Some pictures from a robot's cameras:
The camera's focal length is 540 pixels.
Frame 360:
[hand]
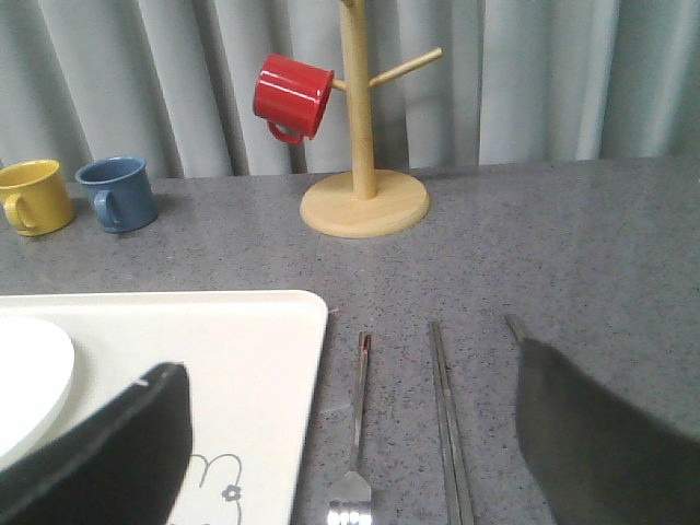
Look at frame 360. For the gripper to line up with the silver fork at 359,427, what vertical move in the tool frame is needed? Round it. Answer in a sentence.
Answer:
Move 7 inches down.
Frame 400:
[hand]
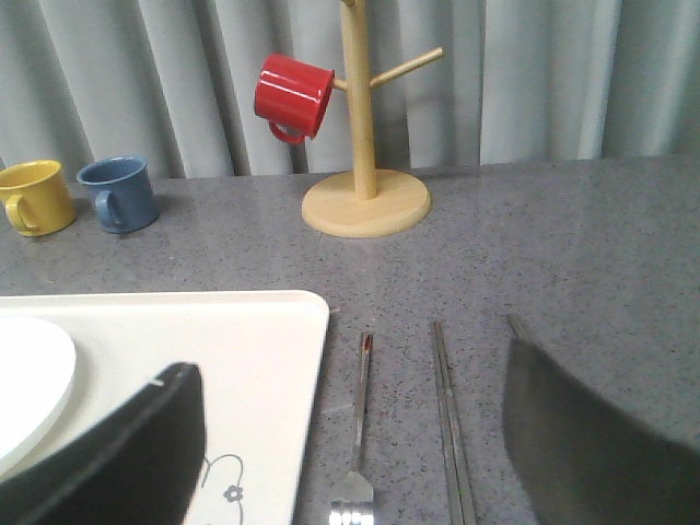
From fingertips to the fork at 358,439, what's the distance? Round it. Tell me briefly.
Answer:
10 inches away.
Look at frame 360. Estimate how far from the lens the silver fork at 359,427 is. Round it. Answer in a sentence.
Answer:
I'd estimate 14 inches.
